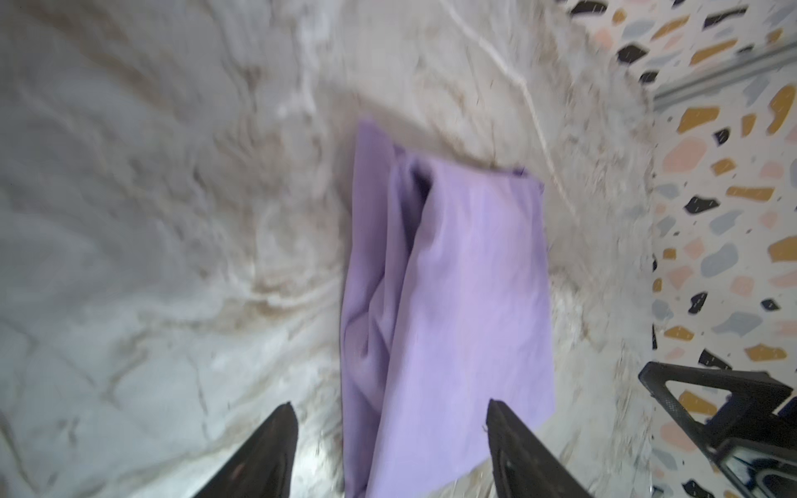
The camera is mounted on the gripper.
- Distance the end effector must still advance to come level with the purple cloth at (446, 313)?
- 7.1 cm
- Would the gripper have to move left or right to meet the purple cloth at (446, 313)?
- Right
